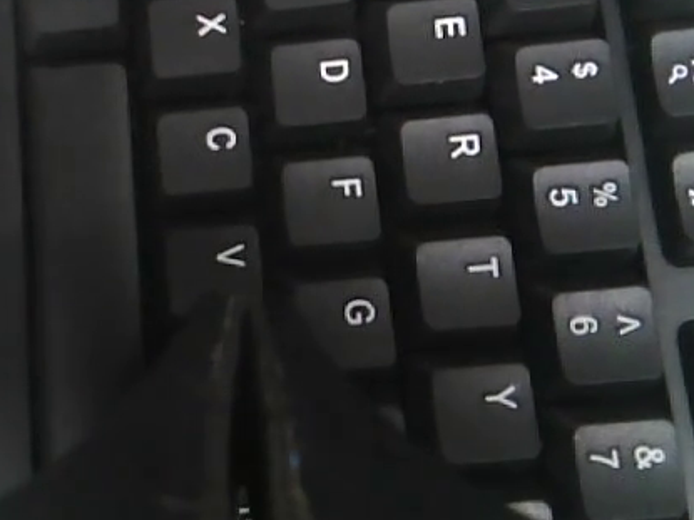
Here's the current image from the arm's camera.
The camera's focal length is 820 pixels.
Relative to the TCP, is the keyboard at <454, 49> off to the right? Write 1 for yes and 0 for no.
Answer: 1
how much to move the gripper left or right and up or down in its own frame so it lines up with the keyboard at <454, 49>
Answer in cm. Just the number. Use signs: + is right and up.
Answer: 3.3, 4.5
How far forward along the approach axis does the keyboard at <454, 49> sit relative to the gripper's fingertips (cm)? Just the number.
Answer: 2.7
